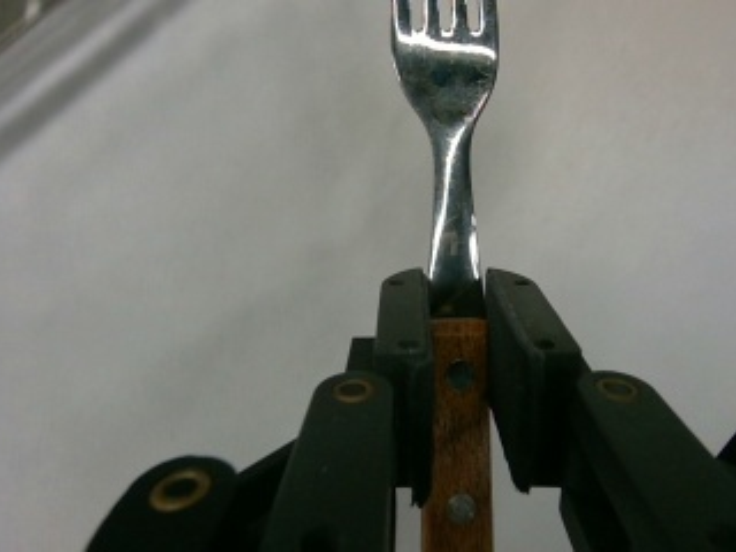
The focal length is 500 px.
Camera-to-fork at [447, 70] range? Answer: It's 3.6 inches away.
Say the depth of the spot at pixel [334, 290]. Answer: About 5.8 inches from the camera.
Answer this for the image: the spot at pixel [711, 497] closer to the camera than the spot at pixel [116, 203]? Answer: yes
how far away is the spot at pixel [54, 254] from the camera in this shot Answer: The camera is 6.0 inches from the spot at pixel [54, 254].
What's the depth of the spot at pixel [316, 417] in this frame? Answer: Its depth is about 2.5 inches.
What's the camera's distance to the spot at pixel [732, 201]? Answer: 5.9 inches, roughly.
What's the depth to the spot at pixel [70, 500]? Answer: Around 5.5 inches.
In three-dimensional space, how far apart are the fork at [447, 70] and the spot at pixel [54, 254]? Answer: Estimated: 4.9 inches.
